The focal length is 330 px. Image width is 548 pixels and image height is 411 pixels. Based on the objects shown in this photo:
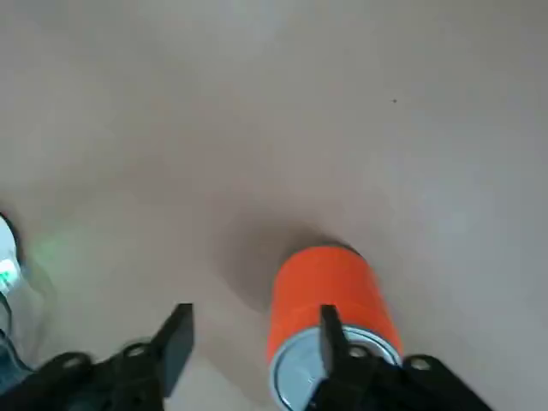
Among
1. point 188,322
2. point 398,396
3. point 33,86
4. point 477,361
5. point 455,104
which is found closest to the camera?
point 398,396

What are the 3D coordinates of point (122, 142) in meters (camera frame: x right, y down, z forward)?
(-0.247, -0.109, 0.532)

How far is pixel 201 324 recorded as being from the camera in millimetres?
625

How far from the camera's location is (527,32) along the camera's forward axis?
43.9 cm

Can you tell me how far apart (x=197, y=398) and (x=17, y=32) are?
2.355 feet

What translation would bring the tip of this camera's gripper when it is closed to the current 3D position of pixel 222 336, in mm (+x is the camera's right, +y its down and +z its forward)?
(-93, 188, 473)

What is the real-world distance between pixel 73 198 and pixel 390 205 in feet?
1.751

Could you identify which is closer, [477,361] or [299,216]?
[299,216]

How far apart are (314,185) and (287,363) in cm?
26.9

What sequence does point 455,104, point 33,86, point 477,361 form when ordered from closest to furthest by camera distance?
point 455,104
point 33,86
point 477,361

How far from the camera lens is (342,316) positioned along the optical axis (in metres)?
0.369

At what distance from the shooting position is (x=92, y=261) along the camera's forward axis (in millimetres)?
603

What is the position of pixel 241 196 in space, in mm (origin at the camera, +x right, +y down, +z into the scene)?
(-55, -22, 544)

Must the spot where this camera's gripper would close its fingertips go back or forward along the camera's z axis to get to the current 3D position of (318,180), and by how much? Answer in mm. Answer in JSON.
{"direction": "forward", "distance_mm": 370}

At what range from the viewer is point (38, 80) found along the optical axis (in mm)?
515

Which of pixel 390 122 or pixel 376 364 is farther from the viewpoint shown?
pixel 390 122

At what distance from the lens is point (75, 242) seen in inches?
23.42

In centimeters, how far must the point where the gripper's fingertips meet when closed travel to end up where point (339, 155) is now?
39.5

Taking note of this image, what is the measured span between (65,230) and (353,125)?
52.7 cm

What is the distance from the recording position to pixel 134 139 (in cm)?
52.9

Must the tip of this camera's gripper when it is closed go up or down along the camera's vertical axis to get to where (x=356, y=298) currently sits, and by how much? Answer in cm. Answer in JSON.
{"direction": "down", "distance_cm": 5.7}

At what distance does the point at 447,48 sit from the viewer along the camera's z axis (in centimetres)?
45.3

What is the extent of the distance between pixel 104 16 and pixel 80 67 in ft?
0.274

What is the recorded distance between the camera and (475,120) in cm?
47.9

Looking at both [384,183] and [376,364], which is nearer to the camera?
[376,364]

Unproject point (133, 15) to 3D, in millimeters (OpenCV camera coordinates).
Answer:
(-205, -281, 475)

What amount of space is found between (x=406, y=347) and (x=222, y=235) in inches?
15.26
